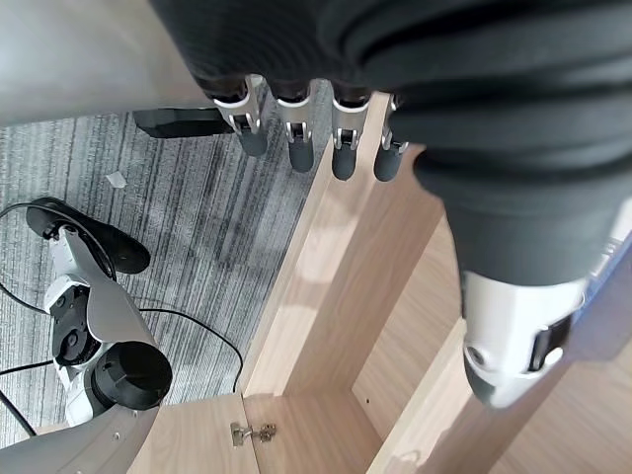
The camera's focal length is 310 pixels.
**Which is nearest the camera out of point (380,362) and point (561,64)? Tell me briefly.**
Going with point (561,64).

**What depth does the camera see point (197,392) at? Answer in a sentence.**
It's about 78.0 cm away.

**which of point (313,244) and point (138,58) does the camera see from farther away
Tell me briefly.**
Point (313,244), I'd say.

